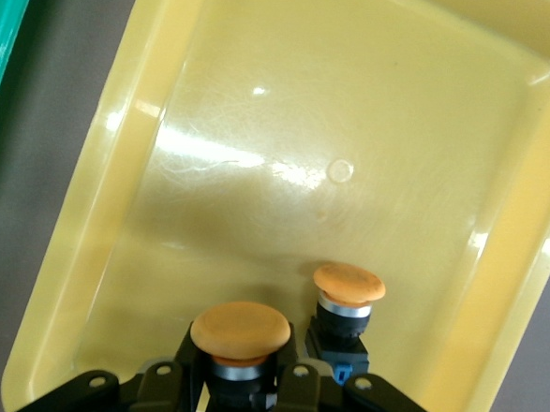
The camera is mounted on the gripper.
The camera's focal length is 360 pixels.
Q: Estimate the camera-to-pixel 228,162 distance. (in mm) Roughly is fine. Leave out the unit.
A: 210
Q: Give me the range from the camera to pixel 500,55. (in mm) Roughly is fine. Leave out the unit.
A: 227
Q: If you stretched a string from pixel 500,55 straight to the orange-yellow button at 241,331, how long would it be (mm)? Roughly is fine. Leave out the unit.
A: 228
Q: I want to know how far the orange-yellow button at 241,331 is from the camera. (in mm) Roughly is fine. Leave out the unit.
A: 131
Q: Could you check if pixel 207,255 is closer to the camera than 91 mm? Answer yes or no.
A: No
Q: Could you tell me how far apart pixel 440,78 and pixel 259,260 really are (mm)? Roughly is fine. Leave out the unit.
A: 157
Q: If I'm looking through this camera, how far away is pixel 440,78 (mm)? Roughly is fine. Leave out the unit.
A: 224
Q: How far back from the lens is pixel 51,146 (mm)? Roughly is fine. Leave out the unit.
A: 198
